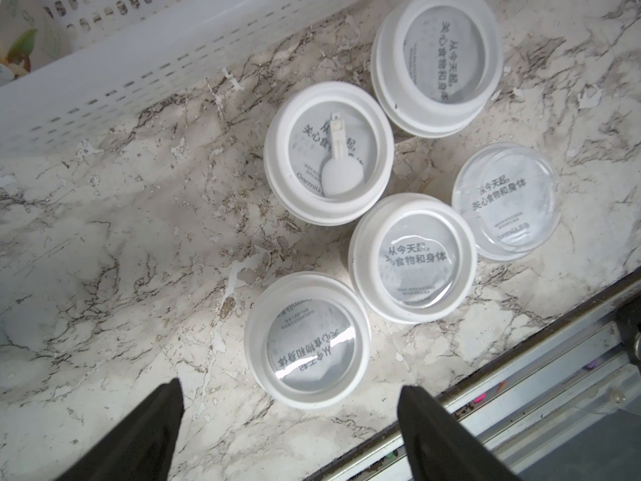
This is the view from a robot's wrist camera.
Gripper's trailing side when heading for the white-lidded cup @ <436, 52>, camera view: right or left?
left

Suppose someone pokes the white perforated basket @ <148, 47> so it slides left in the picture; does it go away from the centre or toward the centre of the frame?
away from the centre

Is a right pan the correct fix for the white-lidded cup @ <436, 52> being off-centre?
yes

